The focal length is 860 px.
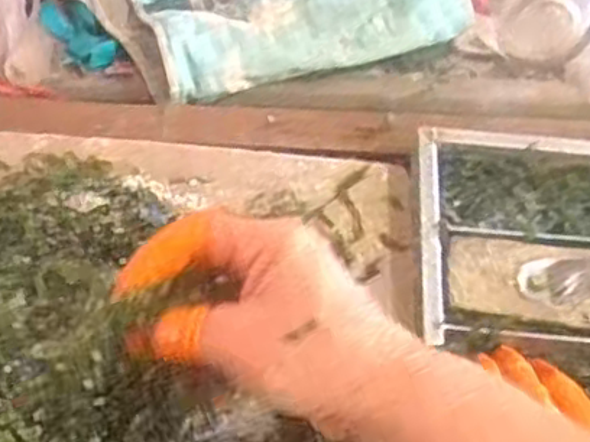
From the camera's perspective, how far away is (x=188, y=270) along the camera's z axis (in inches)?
14.26

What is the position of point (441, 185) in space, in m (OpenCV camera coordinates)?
(0.086, -0.020, 0.527)

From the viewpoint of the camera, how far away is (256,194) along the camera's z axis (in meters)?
0.52

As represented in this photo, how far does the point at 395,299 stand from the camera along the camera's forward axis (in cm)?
48.4

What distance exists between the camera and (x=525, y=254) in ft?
1.61

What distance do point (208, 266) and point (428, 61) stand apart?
35.9 centimetres

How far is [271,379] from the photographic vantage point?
1.081 feet

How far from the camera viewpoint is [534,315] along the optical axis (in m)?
0.47

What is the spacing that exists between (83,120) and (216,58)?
0.332 feet

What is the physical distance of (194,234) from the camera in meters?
0.36

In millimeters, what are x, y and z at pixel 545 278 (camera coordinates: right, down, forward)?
(135, 32, 480)

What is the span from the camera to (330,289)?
1.122ft

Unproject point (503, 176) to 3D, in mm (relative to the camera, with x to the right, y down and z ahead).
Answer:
(124, -25, 534)

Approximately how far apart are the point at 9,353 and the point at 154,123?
23.7 centimetres

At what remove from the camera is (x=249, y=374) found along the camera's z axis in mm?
332
